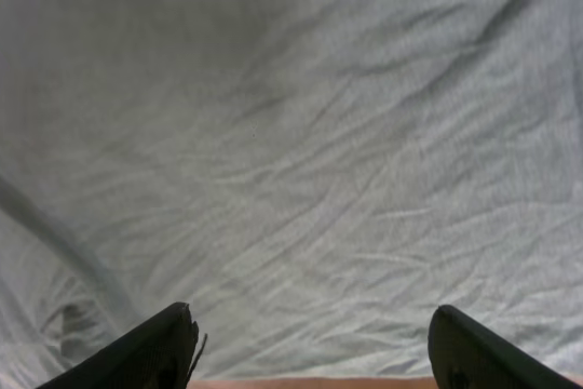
Query: How far must I push the gripper forward so the fingertips line up with the fabric at x=315, y=166?
Result: 134 millimeters
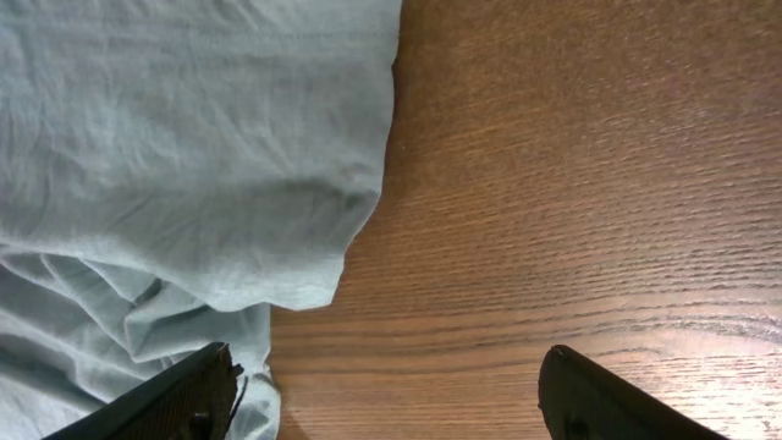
Query: How far must I push the gripper forward so the fingertips line up with the cloth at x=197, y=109?
Result: 127 millimeters
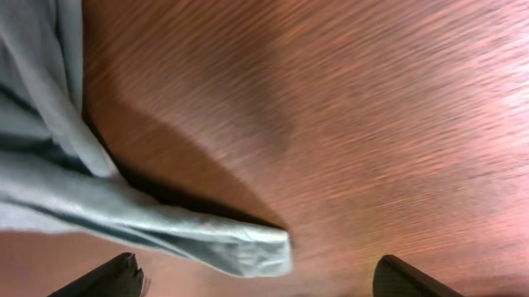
Query: How far must I push the gripper forward so the fingertips line up with the fabric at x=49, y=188?
Result: 66 millimeters
